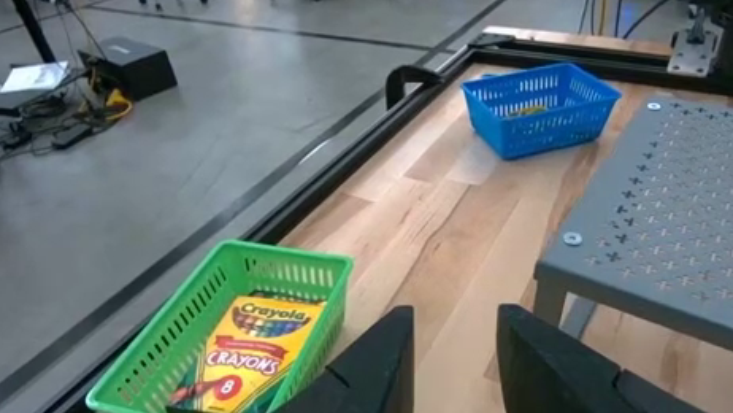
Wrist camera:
nearer of point 205,116 and point 706,388 ... point 706,388
nearer of point 124,110 and point 130,385 ... point 130,385
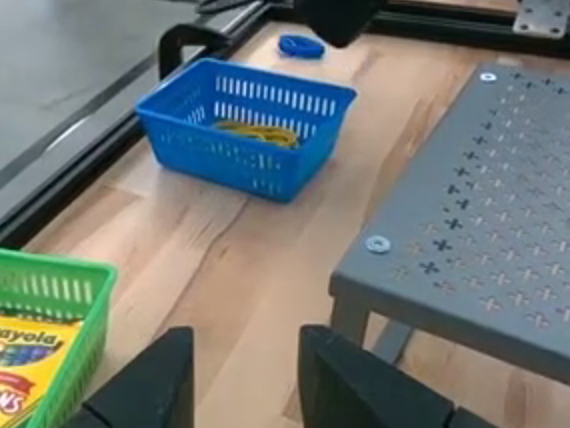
nearer of point 489,237 and point 41,141 ... point 489,237
nearer of point 93,199 and point 423,33 ... point 93,199
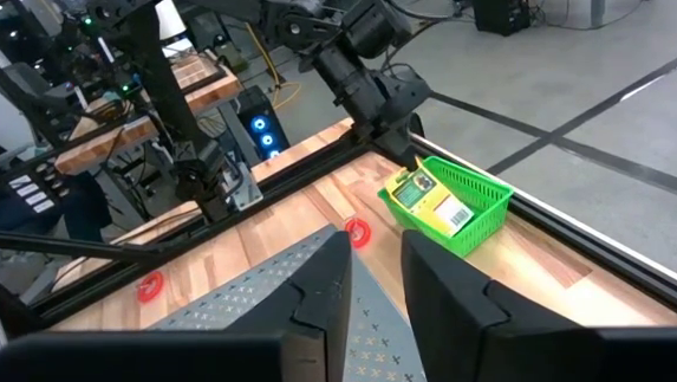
nearer of point 327,118 and point 92,306 ... point 92,306
nearer of point 121,179 and point 355,108 ... point 355,108
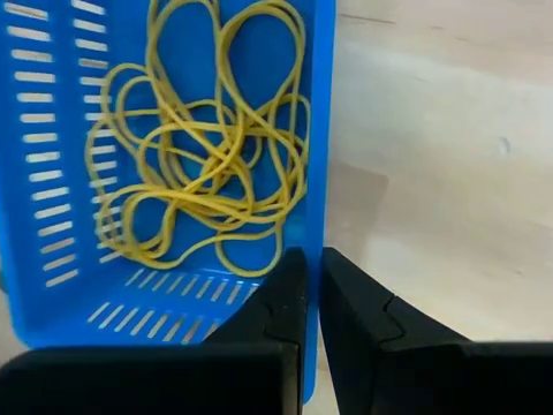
nearer of point 366,145 and point 110,200 ... point 366,145
